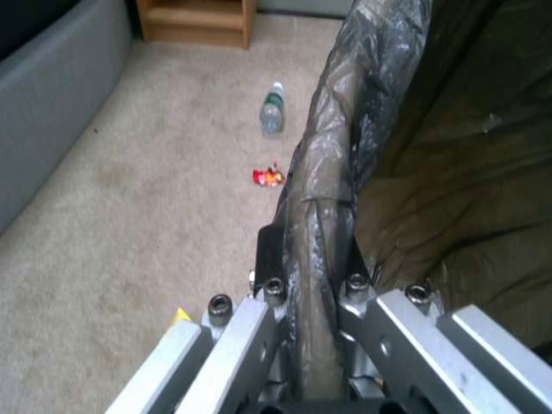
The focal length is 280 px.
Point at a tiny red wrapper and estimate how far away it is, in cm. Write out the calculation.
Position in the image: (269, 175)
Opposite edges: (252, 179), (282, 172)
Apparent size = √((282 - 252)² + (179 - 172)²) = 31 px
Actual size ≈ 7.7 cm
Distance = focal length × actual size / apparent size = 280 × 7.7 / 31 = 69.5 cm
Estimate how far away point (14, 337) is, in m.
0.462
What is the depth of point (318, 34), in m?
1.283
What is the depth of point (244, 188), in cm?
70.9
